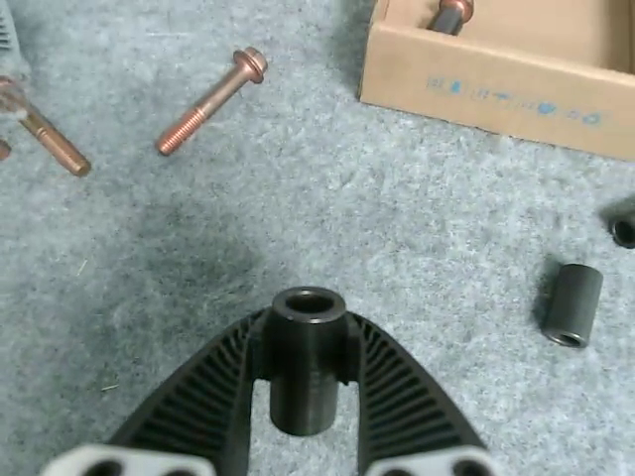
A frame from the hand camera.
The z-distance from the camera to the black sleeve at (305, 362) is 11.0cm.
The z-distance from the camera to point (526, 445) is 18.3cm.
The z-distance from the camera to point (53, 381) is 18.7cm.
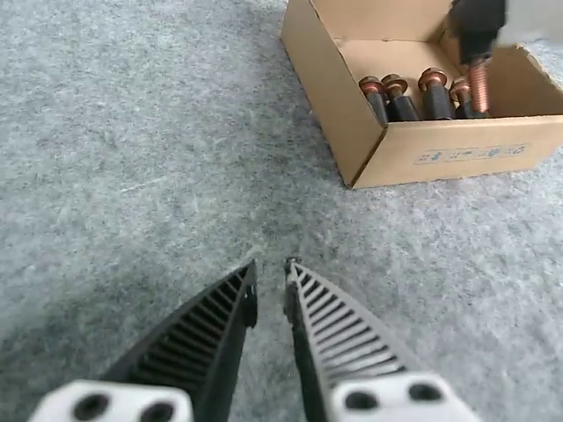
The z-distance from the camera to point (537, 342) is 21.0cm.
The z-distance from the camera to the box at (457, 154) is 23.7cm.
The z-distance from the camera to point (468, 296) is 21.6cm.
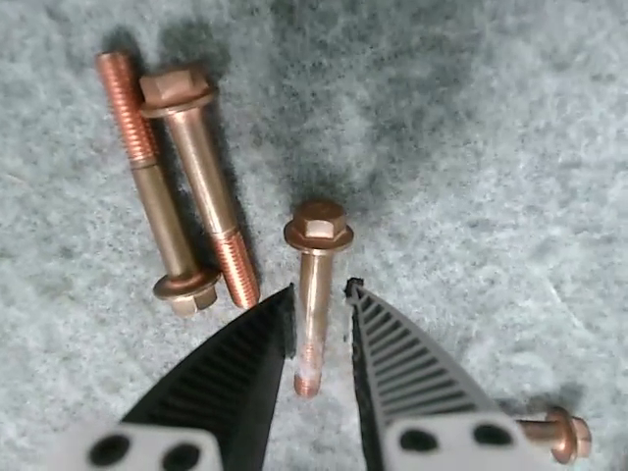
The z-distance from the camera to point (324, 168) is 13.1cm.
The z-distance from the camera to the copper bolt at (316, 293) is 13.5cm.
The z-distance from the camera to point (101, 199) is 13.2cm.
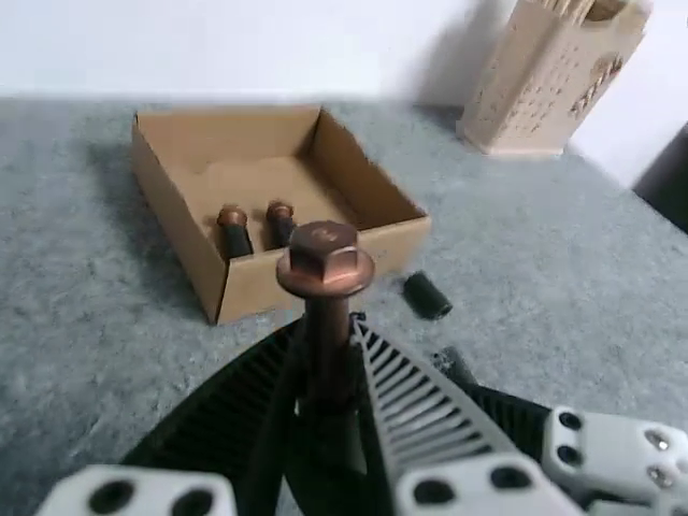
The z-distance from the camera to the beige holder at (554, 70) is 48.4cm.
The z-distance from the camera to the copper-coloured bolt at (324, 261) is 9.6cm.
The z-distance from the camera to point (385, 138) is 50.8cm.
